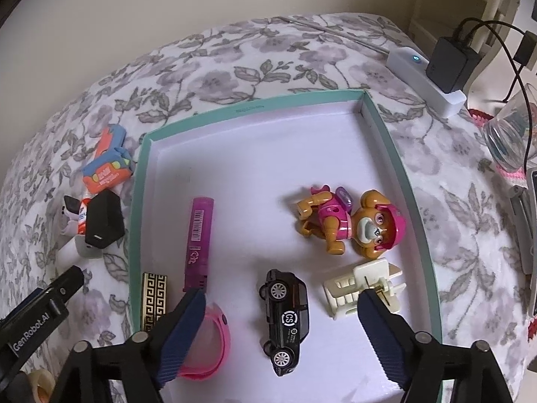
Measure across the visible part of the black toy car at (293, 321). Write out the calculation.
True size: about 2.6 cm
Endpoints: (268, 323), (309, 320)
Size in the image = sqrt((309 - 268)^2 + (323 - 320)^2) = 41 px
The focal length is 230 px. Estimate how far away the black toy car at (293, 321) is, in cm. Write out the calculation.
Depth = focal length * true size / size in the image = 230 * 2.6 / 41 = 14.6 cm
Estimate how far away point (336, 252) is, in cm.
14.6
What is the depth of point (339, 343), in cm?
15.5
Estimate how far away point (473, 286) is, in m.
0.153
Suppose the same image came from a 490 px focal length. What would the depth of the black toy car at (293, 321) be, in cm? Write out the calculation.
Depth = focal length * true size / size in the image = 490 * 2.6 / 41 = 31.1 cm
